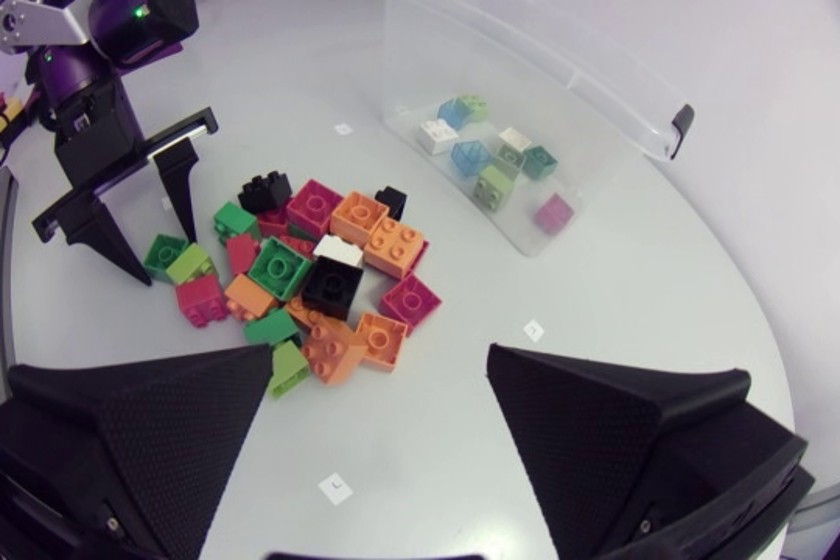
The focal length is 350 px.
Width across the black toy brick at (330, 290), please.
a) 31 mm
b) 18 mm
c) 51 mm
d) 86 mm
a
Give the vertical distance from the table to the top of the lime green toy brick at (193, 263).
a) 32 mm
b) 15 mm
a
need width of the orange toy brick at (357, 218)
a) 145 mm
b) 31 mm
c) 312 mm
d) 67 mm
b
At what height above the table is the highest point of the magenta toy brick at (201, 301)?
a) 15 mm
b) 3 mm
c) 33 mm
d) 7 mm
c
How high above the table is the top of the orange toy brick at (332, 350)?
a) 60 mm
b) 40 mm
b
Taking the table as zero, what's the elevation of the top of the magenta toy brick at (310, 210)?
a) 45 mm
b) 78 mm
a
